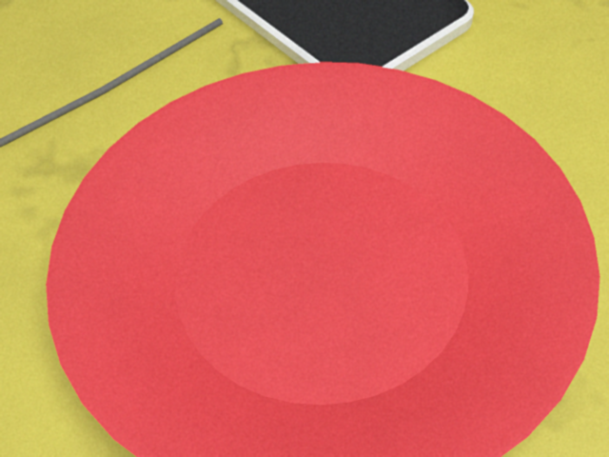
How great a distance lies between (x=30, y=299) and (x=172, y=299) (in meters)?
0.048

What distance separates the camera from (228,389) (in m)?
0.236

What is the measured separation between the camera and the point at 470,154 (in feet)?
0.917

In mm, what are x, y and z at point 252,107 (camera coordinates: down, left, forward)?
(-44, 19, 296)

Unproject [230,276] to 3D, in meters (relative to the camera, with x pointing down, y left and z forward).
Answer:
(0.016, 0.024, 0.263)

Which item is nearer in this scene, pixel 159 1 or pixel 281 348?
pixel 281 348

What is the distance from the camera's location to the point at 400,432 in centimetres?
22.0

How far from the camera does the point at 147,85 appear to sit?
0.328 m

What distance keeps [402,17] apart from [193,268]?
0.143m

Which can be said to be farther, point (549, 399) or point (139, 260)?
point (139, 260)

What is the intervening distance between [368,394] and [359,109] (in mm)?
109

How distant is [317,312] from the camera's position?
253mm

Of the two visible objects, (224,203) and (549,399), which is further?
(224,203)

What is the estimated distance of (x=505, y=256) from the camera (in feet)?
0.842

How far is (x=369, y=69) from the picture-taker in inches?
11.77

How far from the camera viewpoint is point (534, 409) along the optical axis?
0.214 m

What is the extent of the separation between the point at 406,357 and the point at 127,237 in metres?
0.098
